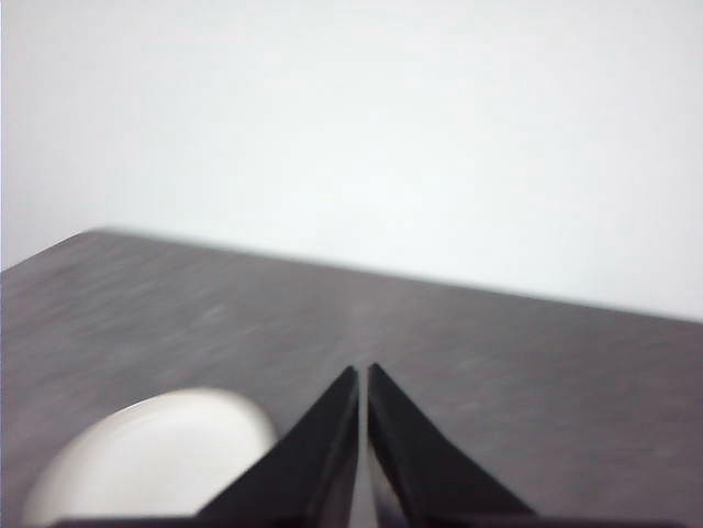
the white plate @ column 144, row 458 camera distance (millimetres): 514
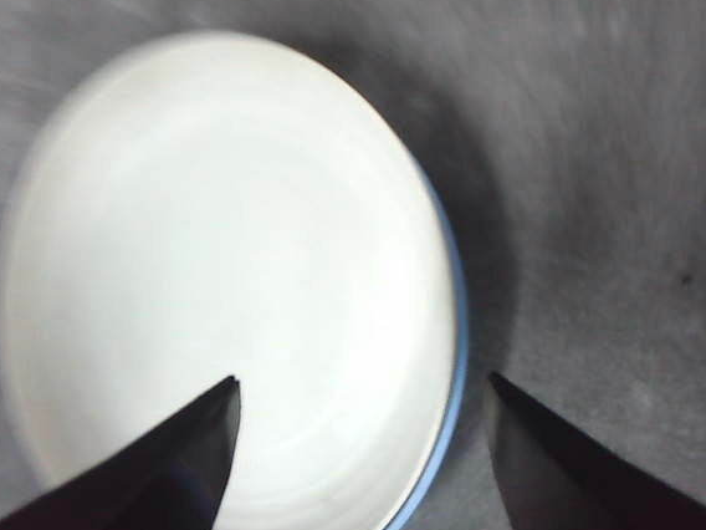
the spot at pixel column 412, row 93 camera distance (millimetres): 215
